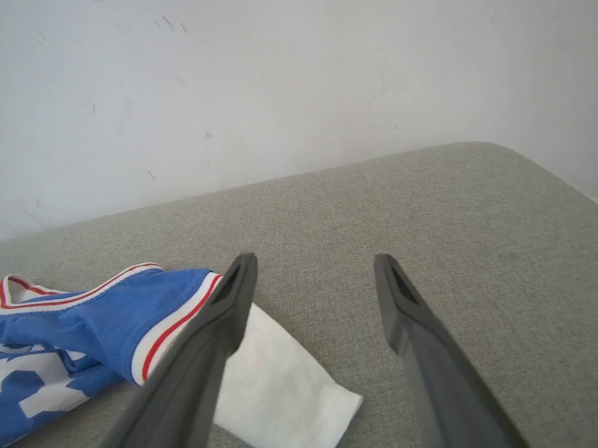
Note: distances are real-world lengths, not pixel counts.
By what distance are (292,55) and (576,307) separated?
439mm

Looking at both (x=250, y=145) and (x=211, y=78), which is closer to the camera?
(x=211, y=78)

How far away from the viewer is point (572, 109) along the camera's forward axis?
1.651 feet

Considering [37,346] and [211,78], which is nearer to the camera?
[37,346]

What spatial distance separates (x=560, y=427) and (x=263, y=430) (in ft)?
0.53

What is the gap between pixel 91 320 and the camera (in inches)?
8.39

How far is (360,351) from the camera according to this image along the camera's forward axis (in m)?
0.20

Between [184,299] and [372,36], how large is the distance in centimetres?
42.5

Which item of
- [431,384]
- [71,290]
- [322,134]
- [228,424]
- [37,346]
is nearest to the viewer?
[431,384]

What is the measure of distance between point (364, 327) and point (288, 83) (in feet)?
1.27

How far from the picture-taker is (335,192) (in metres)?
0.37

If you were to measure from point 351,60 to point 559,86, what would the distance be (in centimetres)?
36.2

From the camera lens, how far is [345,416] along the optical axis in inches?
6.61

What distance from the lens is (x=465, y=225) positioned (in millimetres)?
280

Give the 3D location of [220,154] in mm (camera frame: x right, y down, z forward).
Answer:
(-135, -120, 536)

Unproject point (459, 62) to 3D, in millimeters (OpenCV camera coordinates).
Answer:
(246, -249, 453)

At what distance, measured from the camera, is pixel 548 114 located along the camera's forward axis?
0.51 metres

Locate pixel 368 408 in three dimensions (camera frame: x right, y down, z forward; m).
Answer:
(0.041, 0.109, 0.178)

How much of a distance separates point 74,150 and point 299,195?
1.340ft

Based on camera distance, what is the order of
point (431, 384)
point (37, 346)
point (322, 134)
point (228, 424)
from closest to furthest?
point (431, 384) → point (228, 424) → point (37, 346) → point (322, 134)

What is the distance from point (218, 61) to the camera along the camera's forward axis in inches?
17.52

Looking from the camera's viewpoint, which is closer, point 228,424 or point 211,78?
point 228,424

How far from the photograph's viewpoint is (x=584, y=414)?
155mm
